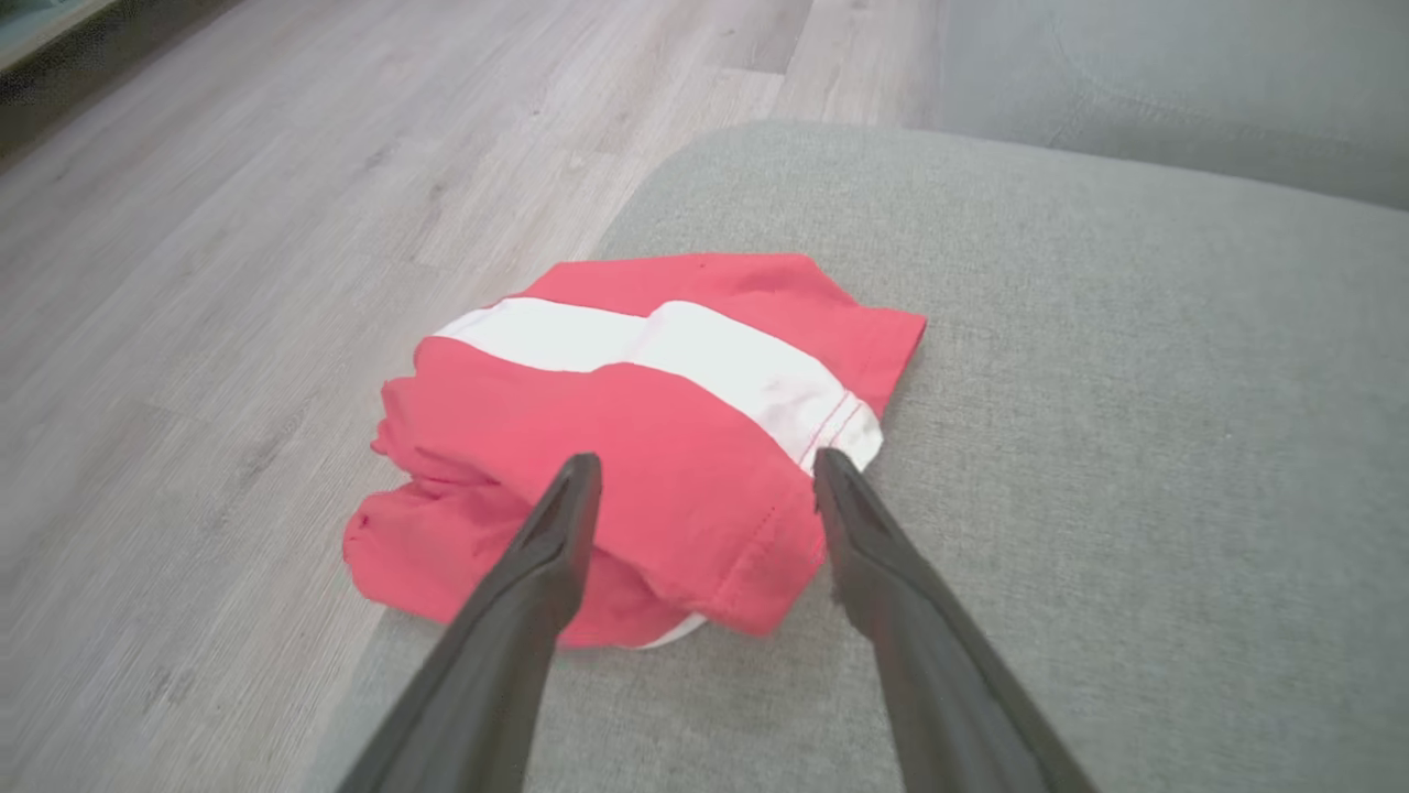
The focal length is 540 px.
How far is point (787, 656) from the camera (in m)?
0.161
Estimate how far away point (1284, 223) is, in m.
0.237
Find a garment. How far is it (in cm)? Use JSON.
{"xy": [661, 442], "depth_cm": 14.9}
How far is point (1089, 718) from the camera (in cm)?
14.3
